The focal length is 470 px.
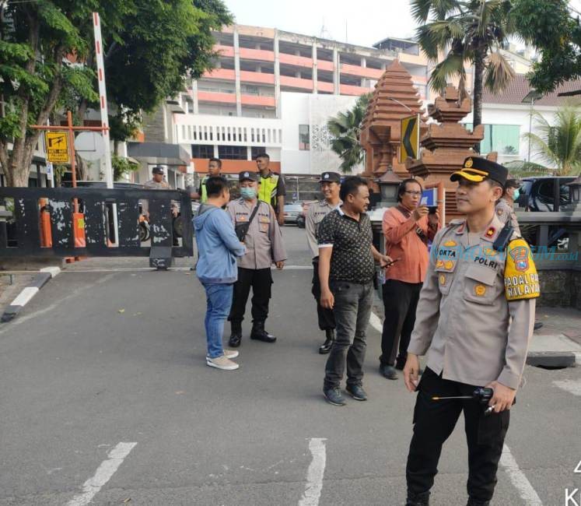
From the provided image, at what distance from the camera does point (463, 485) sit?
9.09ft

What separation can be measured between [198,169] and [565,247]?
46549 mm

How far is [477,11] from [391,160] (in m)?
9.67

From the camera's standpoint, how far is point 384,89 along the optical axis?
10.3 metres

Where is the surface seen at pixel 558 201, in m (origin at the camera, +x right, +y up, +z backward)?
(6.39, 1.23, -11.30)

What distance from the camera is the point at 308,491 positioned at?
8.91ft

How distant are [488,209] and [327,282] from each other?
1.75m

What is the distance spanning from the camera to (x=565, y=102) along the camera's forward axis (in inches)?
768

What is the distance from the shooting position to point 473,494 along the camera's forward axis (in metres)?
2.23

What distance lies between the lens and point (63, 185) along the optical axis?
2064 cm

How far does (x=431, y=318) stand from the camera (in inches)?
96.0

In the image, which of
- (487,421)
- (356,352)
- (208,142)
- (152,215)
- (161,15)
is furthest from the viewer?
(208,142)

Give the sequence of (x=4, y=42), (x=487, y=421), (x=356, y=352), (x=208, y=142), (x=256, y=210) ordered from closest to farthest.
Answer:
(x=487, y=421) → (x=356, y=352) → (x=256, y=210) → (x=4, y=42) → (x=208, y=142)

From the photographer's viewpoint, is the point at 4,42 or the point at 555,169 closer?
the point at 4,42

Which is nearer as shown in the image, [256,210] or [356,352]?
[356,352]

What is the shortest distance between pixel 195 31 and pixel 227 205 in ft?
47.7

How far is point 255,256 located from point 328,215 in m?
1.62

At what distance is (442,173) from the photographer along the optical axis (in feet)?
22.1

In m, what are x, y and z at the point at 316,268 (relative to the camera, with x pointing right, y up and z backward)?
(0.29, -0.17, -5.28)

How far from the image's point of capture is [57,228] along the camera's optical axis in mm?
8789

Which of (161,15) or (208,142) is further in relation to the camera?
(208,142)

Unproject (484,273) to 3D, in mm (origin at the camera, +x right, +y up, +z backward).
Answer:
(863, -91, -2105)

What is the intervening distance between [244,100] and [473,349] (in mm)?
57060
